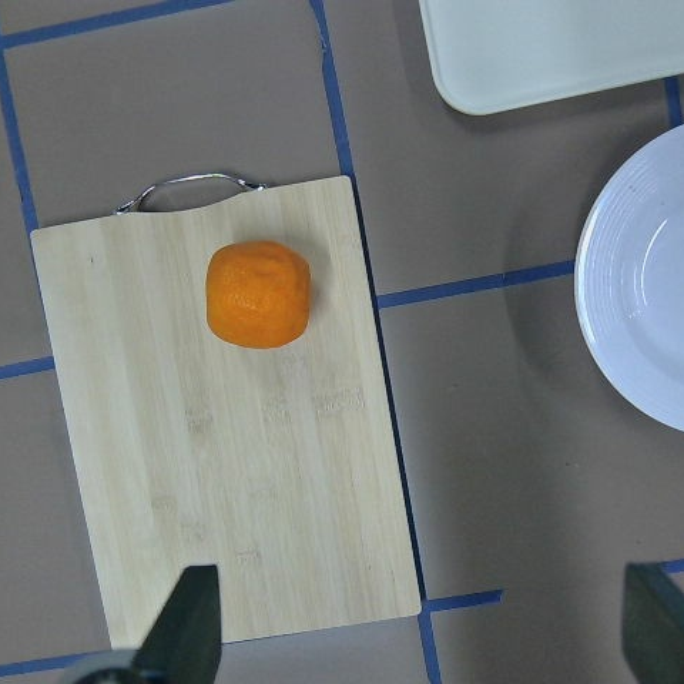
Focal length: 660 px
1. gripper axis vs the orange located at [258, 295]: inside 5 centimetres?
No.
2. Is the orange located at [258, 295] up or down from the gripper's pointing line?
Up.
